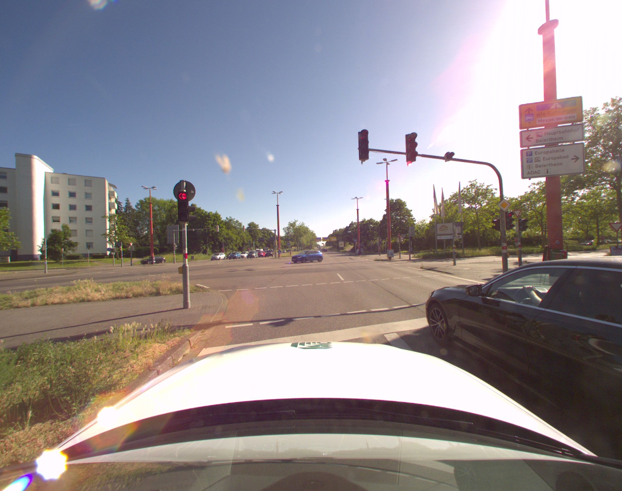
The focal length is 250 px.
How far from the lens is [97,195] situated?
55.8 m

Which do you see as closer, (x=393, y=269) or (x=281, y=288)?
(x=281, y=288)

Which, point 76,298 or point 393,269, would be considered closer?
point 76,298

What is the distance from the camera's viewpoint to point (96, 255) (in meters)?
51.4

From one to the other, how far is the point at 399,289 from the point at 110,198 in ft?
250

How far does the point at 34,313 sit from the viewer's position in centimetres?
664

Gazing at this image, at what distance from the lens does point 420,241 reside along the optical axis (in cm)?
6729

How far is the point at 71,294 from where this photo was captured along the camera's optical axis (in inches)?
337

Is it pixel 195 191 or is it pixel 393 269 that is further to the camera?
pixel 393 269

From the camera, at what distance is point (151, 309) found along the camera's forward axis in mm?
6698

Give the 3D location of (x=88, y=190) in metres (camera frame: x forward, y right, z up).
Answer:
(55.09, -49.83, 12.04)

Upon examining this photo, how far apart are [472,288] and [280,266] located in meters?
20.7

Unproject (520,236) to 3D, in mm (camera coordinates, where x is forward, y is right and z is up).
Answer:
(66269, 55386, 2205)

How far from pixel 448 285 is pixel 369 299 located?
3.73m

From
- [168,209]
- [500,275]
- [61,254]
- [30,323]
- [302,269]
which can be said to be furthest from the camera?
[168,209]

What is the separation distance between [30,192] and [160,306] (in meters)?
65.2

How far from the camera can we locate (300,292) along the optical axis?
8.94m

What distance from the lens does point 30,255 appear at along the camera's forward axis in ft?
155

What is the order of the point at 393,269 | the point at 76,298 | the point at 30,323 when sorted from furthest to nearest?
the point at 393,269 → the point at 76,298 → the point at 30,323

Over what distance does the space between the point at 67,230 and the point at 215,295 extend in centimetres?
5490

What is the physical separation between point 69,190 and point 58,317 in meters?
67.3

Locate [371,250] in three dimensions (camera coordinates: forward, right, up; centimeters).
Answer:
(7612, 1868, -152)

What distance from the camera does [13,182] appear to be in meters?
49.1
